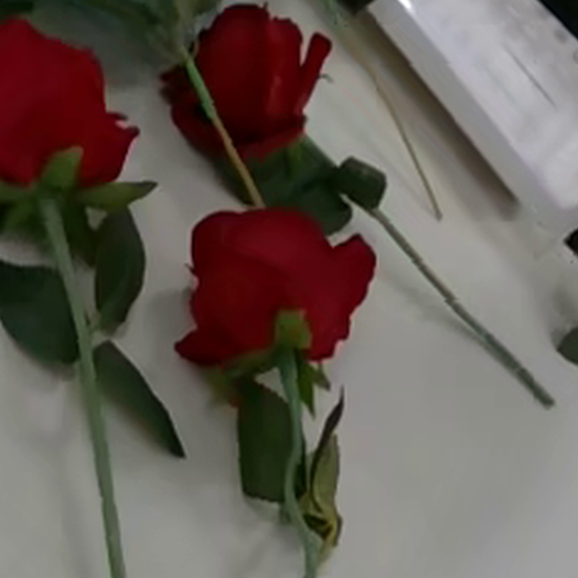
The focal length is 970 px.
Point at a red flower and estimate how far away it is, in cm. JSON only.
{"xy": [242, 276], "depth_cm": 39.8}
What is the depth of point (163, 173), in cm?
48.0
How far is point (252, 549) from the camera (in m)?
0.403
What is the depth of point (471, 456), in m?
0.523
